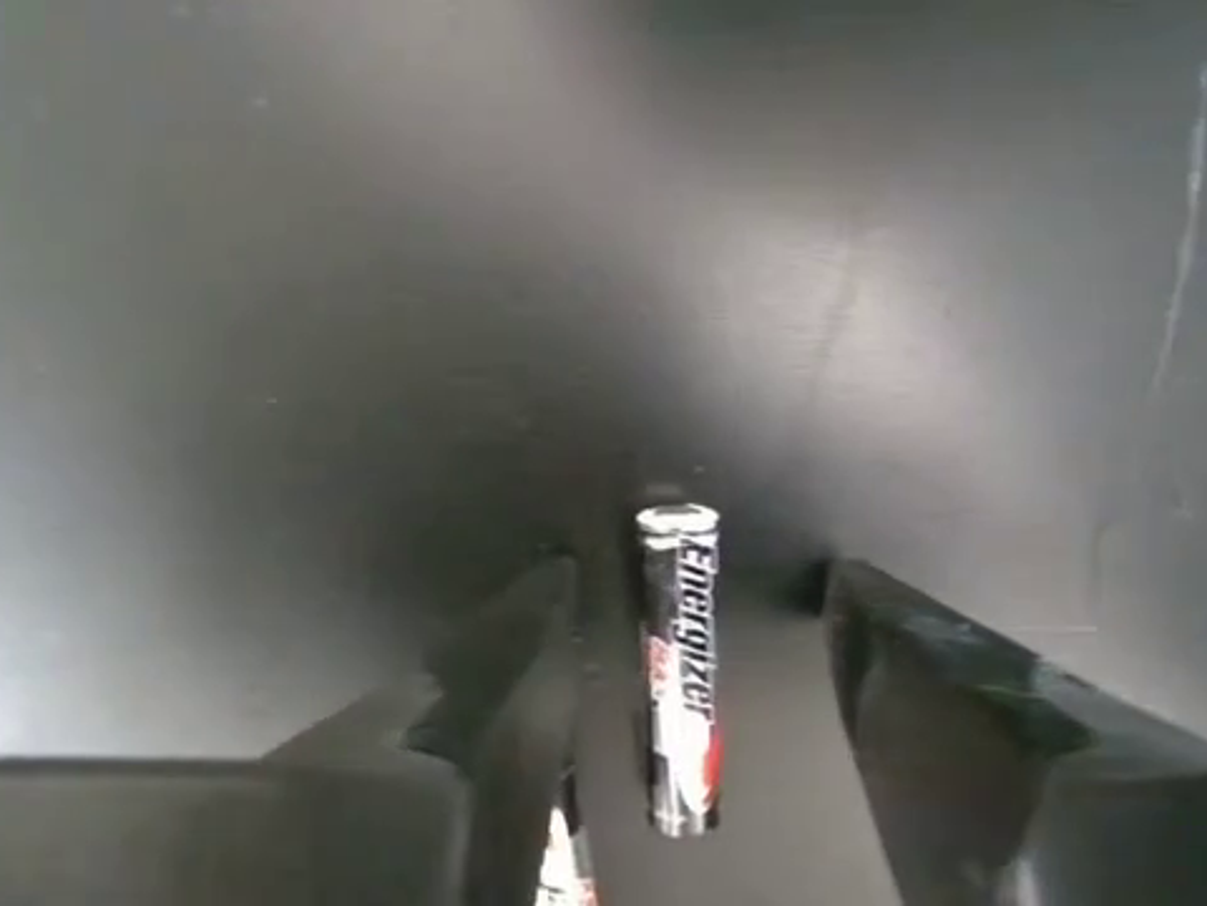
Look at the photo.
Lengthwise, the battery seen at (677, 527) comes in at around 0.045 m.
